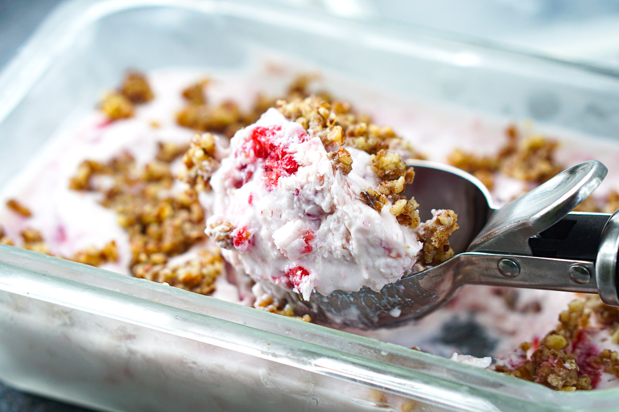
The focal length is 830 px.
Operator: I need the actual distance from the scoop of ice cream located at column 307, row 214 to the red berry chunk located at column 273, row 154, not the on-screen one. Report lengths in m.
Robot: 0.019 m
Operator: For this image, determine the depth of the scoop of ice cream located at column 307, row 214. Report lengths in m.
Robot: 0.211 m
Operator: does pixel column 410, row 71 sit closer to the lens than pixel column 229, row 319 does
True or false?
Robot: False
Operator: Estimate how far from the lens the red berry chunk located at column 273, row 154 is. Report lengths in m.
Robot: 0.218 m
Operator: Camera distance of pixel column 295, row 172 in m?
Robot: 0.211 m
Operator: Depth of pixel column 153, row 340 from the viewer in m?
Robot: 0.221 m
